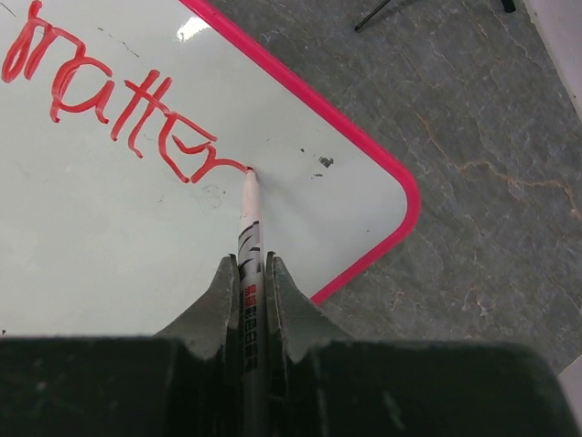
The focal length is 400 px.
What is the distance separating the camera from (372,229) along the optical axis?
19.1cm

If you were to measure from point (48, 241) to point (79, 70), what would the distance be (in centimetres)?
11.1

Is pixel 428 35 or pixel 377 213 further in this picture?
pixel 428 35

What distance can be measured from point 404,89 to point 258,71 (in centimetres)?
29.4

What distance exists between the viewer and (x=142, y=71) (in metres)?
0.165

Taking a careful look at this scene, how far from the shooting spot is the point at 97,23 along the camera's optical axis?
6.16 inches

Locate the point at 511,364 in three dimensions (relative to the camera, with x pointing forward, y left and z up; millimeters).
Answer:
(35, -19, -13)

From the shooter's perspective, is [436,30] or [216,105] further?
[436,30]

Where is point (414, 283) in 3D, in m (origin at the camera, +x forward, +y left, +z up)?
(0.424, -0.128, -0.068)

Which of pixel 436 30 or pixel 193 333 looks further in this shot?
pixel 436 30

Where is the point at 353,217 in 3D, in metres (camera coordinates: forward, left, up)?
(0.189, -0.029, 0.000)

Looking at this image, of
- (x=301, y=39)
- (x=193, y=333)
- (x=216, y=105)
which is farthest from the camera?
(x=301, y=39)

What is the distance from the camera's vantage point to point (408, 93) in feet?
1.365

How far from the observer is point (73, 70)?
16.8 cm

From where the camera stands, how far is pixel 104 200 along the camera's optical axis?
0.666ft

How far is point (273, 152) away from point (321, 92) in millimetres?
234

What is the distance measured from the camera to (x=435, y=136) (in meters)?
0.427

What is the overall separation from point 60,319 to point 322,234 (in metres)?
0.199

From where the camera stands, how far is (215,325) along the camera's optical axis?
0.264 feet

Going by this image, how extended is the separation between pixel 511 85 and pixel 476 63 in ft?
0.166

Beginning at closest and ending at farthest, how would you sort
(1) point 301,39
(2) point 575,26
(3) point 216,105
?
(3) point 216,105 < (1) point 301,39 < (2) point 575,26

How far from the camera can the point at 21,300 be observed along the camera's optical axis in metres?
0.259

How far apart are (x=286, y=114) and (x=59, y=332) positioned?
23.4cm
